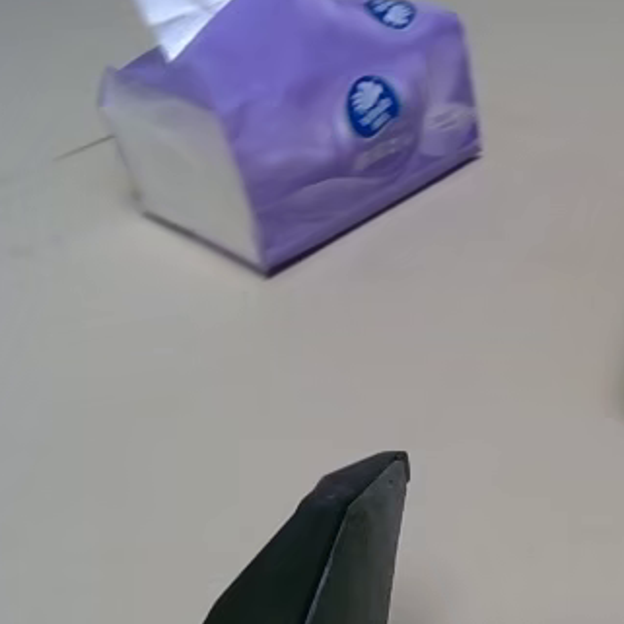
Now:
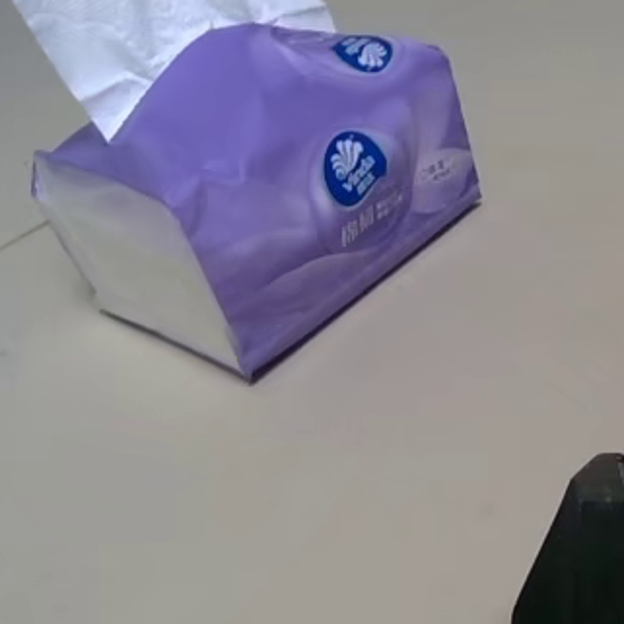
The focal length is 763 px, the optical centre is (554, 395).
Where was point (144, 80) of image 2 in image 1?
[206, 14]
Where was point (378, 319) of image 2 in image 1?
[380, 238]
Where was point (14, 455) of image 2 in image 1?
[65, 315]
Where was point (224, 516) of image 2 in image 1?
[235, 370]
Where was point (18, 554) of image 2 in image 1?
[65, 385]
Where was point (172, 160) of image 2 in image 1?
[222, 80]
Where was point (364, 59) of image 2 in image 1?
[391, 16]
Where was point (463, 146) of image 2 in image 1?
[469, 103]
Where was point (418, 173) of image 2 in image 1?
[427, 120]
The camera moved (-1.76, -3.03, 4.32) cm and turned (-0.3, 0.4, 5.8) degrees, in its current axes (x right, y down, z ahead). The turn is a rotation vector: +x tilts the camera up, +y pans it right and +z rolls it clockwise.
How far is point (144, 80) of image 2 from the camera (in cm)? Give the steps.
Same point in image 1: (206, 14)
Lens distortion: too large to triangulate
Depth ≈ 22.5 cm
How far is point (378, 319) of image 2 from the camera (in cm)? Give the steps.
Same point in image 1: (380, 238)
Lens distortion: small
Without the rotation = (380, 238) rotated by (0.3, -0.4, -5.8) degrees = (359, 252)
Shift in y = 252 − 319 = -67 px
Pixels from centre = 252 − 395 = -143 px
Depth = (focal length × move down − pixels from centre × move ahead) ÷ shift = (763 × (-3.03) − (-143) × 4.32) ÷ (-67) = (-2311.89 − (-617.76)) ÷ (-67) = -1694.13 ÷ (-67) = 25.3 cm
